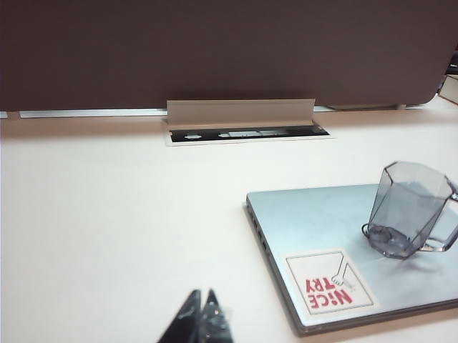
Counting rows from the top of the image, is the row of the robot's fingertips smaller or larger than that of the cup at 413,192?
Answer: Larger
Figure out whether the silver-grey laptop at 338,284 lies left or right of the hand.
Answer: Right
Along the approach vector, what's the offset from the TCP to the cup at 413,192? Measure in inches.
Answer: 10 in
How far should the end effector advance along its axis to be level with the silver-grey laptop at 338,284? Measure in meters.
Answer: 0.20 m
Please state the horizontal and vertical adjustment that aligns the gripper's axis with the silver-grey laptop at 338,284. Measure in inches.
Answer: 5 in right, 9 in down
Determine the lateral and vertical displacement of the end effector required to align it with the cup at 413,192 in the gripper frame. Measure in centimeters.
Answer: 21 cm right, 12 cm down
